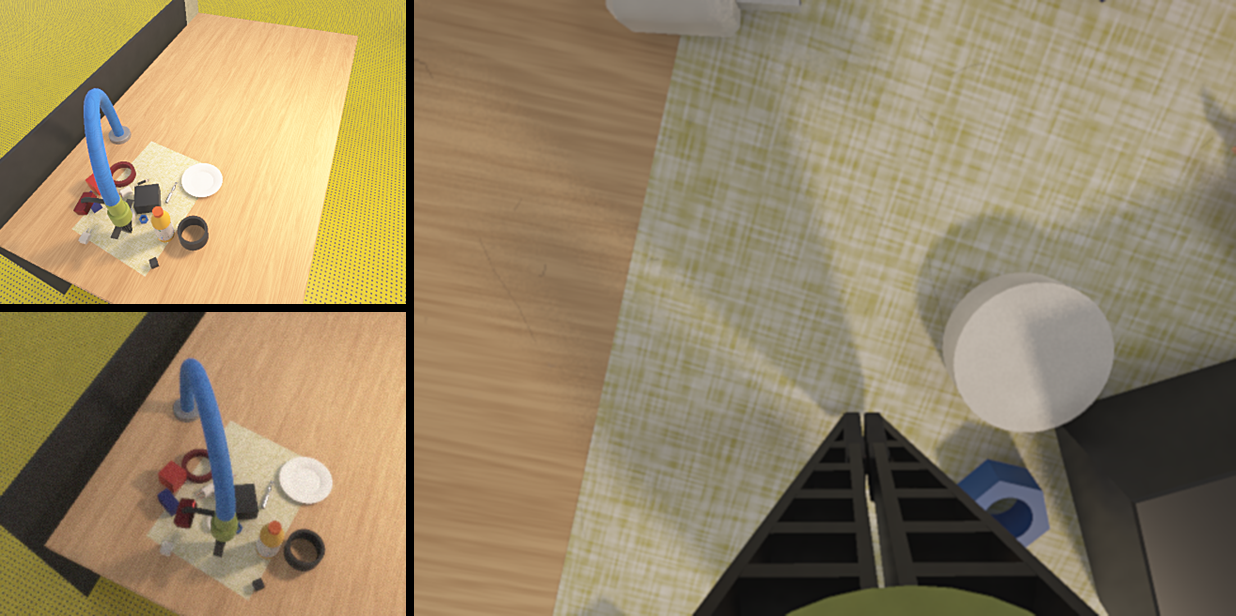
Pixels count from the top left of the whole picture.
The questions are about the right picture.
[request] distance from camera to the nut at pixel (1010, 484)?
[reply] 165mm.
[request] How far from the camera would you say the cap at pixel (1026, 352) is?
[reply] 152mm.
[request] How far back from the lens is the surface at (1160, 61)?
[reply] I'd estimate 146mm.
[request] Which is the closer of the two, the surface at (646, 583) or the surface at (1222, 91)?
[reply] The surface at (1222, 91) is the nearer one.
